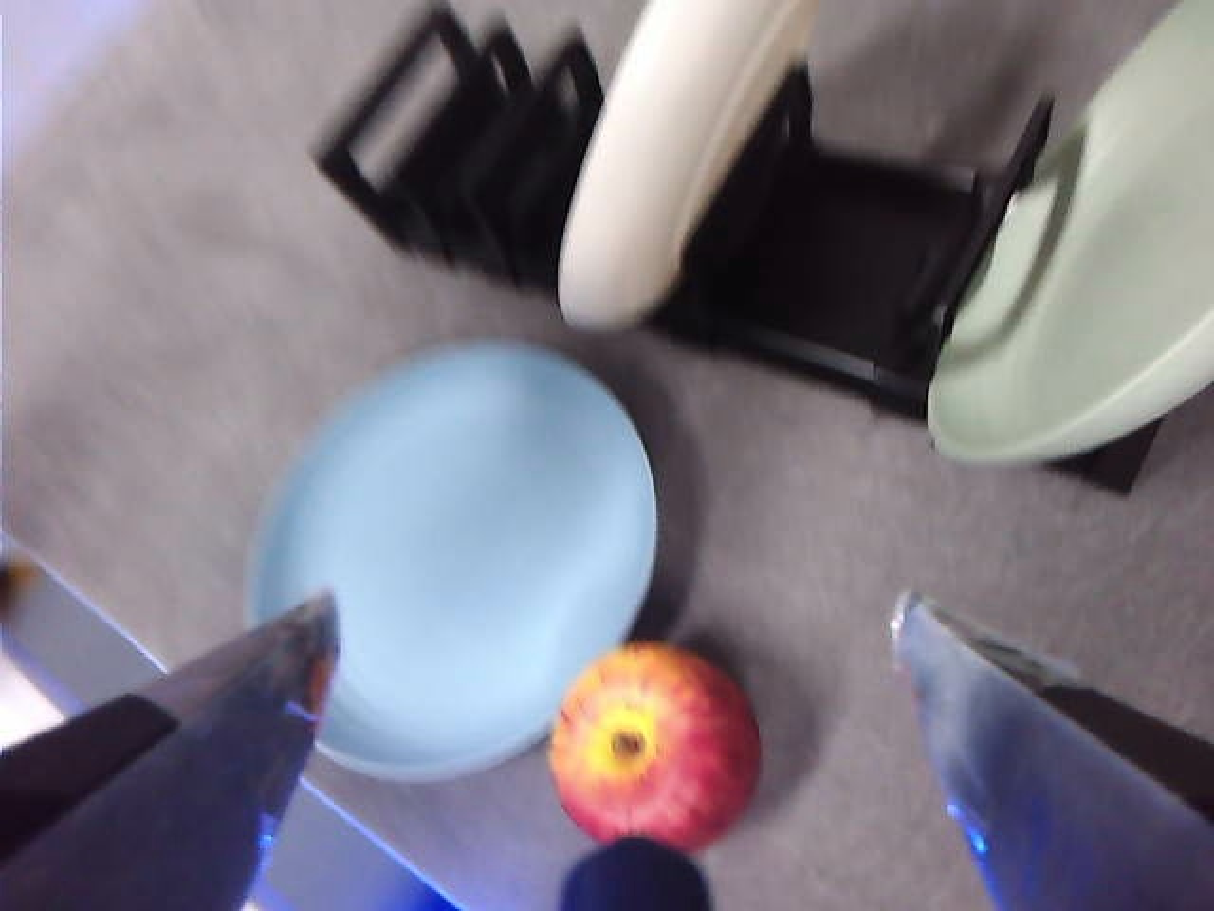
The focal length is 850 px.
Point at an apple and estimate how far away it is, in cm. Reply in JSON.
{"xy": [655, 746], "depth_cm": 29.1}
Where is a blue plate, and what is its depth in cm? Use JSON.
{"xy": [458, 551], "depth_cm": 40.4}
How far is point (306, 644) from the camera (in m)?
0.102
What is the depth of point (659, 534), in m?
0.379
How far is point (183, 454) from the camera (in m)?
0.491
